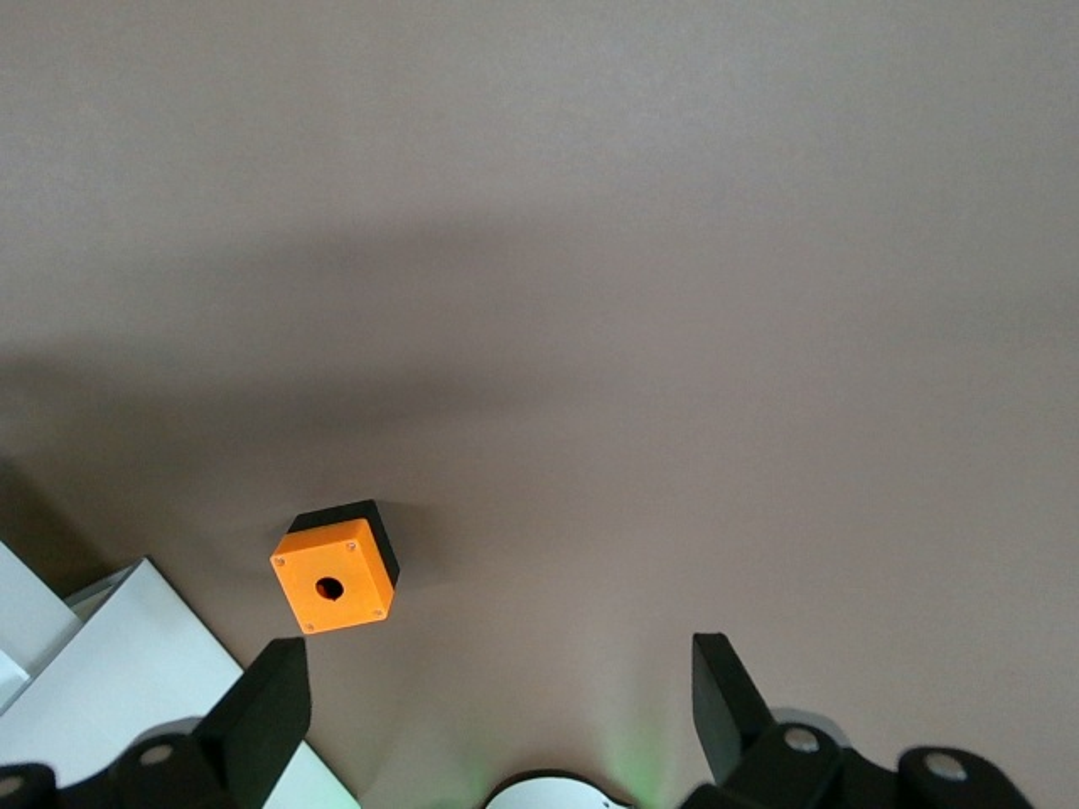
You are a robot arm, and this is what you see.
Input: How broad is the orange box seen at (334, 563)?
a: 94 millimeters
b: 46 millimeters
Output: a
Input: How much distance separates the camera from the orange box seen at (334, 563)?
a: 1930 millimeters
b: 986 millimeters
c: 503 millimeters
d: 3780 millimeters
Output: c
